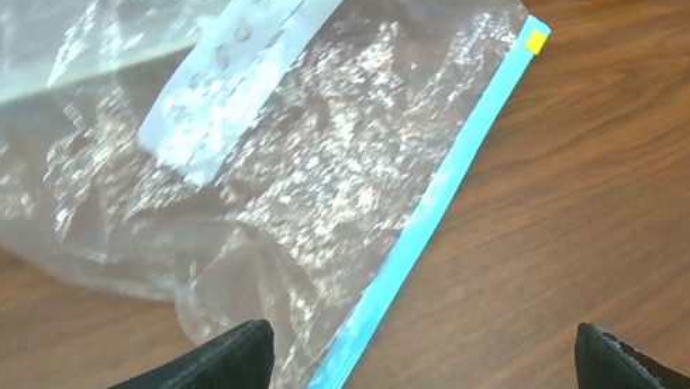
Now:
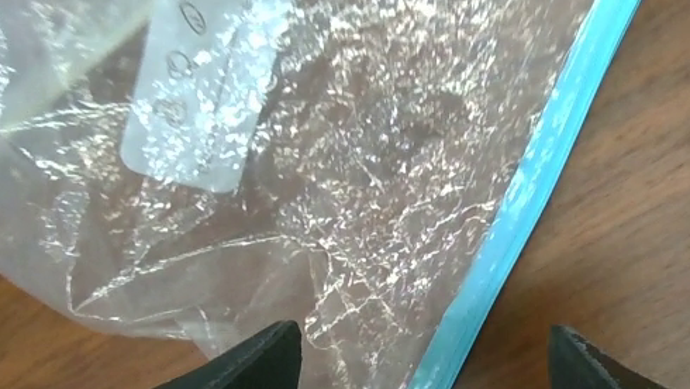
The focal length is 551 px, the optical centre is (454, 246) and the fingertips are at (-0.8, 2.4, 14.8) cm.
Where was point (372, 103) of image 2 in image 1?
[326, 145]
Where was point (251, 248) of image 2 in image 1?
[219, 227]
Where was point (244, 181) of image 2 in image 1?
[224, 177]
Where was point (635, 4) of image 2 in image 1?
[491, 122]
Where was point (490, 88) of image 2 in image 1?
[402, 152]
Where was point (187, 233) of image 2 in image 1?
[172, 204]
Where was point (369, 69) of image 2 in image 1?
[329, 122]
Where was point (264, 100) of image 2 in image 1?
[251, 126]
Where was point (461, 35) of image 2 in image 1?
[389, 117]
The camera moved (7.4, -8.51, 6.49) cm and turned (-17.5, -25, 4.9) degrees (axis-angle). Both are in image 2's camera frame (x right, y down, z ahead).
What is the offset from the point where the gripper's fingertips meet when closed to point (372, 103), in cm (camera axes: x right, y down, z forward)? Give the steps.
In image 1: (326, 145)
Lens distortion: small
Without the rotation = (326, 145) rotated by (17.5, 25, -4.9) degrees = (554, -44)
Parallax in x = 554 - 372 = 182 px
Pixels from centre = 554 - 454 = 100 px
Depth = (focal length * move right - pixels from centre * move ahead) / parallax = (551 * 7.4 - 100 * 6.49) / 182 = (4077.4 - 649) / 182 = 3428.4 / 182 = 18.8 cm
Right of the camera = (x - centre x) * depth / focal length = (372 - 454) * 18.8 / 551 = -2.8 cm
Down from the camera = (y - centre y) * depth / focal length = (103 - 246) * 18.8 / 551 = -4.9 cm
From the fingertips = (right, down, depth) - fingertips = (-2.8, -4.9, 18.8) - (-0.8, 2.4, 14.8) = (-2.0, -7.3, 4.0) cm
Between the fingers? no
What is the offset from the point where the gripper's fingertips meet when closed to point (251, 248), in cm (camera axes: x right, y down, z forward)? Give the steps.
In image 1: (219, 227)
Lens distortion: small
Without the rotation = (219, 227) rotated by (17.5, 25, -4.9) degrees = (461, 68)
Parallax in x = 461 - 251 = 210 px
Pixels from centre = 461 - 454 = 7 px
Depth = (focal length * move right - pixels from centre * move ahead) / parallax = (551 * 7.4 - 7 * 6.49) / 210 = (4077.4 - 45.43) / 210 = 4031.97 / 210 = 19.2 cm
Right of the camera = (x - centre x) * depth / focal length = (251 - 454) * 19.2 / 551 = -7.1 cm
Down from the camera = (y - centre y) * depth / focal length = (248 - 246) * 19.2 / 551 = 0.1 cm
From the fingertips = (right, down, depth) - fingertips = (-7.1, 0.1, 19.2) - (-0.8, 2.4, 14.8) = (-6.3, -2.3, 4.4) cm
Between the fingers? no
